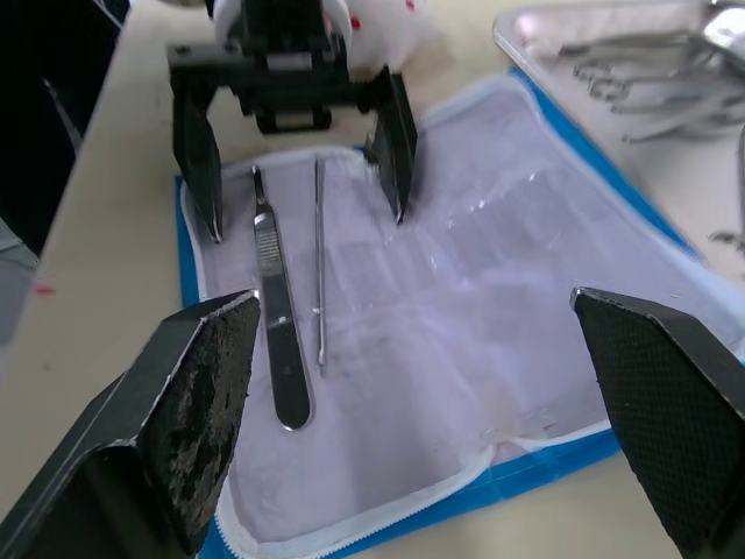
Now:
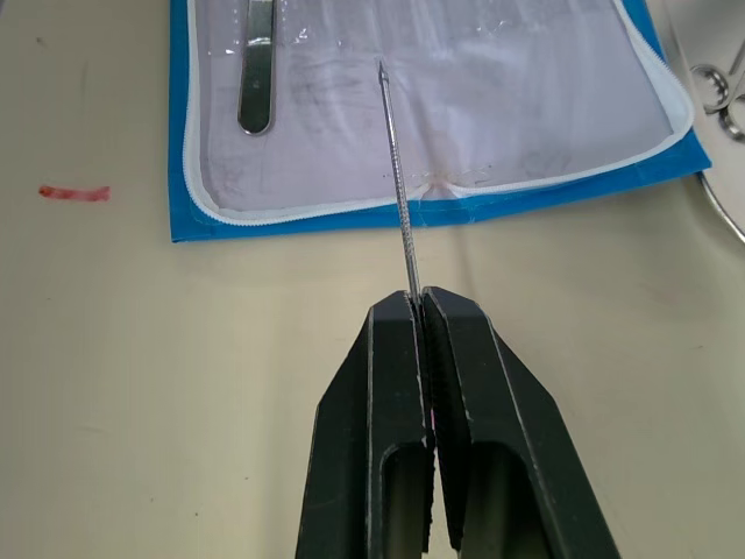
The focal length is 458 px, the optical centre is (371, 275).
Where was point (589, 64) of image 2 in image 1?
[617, 267]
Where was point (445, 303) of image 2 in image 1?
on the gripper
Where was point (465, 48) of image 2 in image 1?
[486, 276]
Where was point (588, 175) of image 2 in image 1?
hidden
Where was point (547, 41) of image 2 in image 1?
[565, 251]
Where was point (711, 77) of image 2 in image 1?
[732, 242]
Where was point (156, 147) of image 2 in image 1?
hidden
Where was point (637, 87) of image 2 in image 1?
[678, 283]
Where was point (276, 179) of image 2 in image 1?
[320, 482]
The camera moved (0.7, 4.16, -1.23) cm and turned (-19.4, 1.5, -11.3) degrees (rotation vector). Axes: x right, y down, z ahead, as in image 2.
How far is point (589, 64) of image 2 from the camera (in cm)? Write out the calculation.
In image 1: (617, 267)
Lens distortion: small
With the camera's turn undone = (617, 267) rotated by (19.4, -1.5, 11.3) degrees = (625, 158)
Parallax in y = 158 - 64 = 94 px
Pixels from centre = 158 - 275 = -117 px
Depth = (focal length * move down - pixels from centre * move ahead) / parallax = (458 * 4.16 - (-117) * (-1.23)) / 94 = (1905.28 - 143.91) / 94 = 1761.37 / 94 = 18.7 cm
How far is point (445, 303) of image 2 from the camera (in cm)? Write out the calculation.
In image 1: it moves with the camera, so can't triangulate
Estimated depth ~ 8.3 cm
